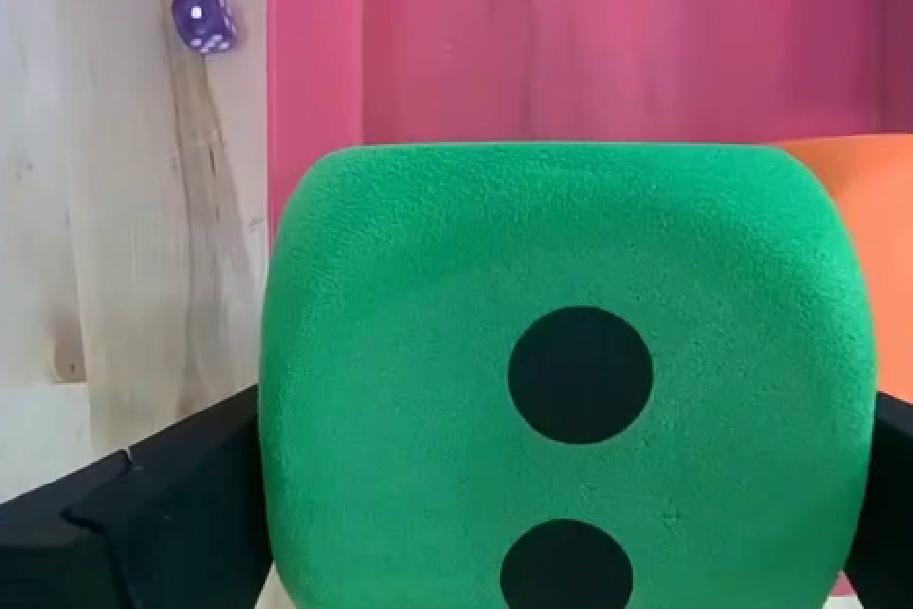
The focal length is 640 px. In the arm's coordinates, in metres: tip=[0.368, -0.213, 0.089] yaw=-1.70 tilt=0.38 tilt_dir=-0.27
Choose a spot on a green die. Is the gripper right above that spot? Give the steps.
Green die: pixel (569, 355)
Going straight down, the gripper lands at: (561, 403)
Offset right in the picture ≈ -0.006 m
Offset up in the picture ≈ 0.011 m
Picture right, in the arm's axes = (cos(yaw), sin(yaw)) = (cos(-1.70), sin(-1.70)) = (-0.129, -0.992)
Picture up, in the arm's axes = (-sin(yaw), cos(yaw)) = (0.992, -0.129)
Move = offset right × picture right + offset up × picture up = -0.006 × (-0.129, -0.992) + 0.011 × (0.992, -0.129) = (0.012, 0.005) m
New position = tip + move = (0.368, -0.213) + (0.012, 0.005) = (0.380, -0.208) m
Distance to move = √(0.012² + 0.005²) = 0.013 m
Lined up (within 0.02 m)? 0.013 < 0.02, so yes
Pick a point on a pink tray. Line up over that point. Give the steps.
Pink tray: pixel (444, 43)
Going straight down, the gripper lands at: (561, 403)
Offset right in the picture ≈ -0.024 m
Offset up in the picture ≈ 0.099 m
Picture right, in the arm's axes = (cos(yaw), sin(yaw)) = (cos(-1.70), sin(-1.70)) = (-0.129, -0.992)
Picture up, in the arm's axes = (-sin(yaw), cos(yaw)) = (0.992, -0.129)
Move = offset right × picture right + offset up × picture up = -0.024 × (-0.129, -0.992) + 0.099 × (0.992, -0.129) = (0.101, 0.011) m
New position = tip + move = (0.368, -0.213) + (0.101, 0.011) = (0.469, -0.202) m
Distance to move = √(0.101² + 0.011²) = 0.102 m
Lined up before the move (within 0.02 m)? 0.102 ≥ 0.02, so no
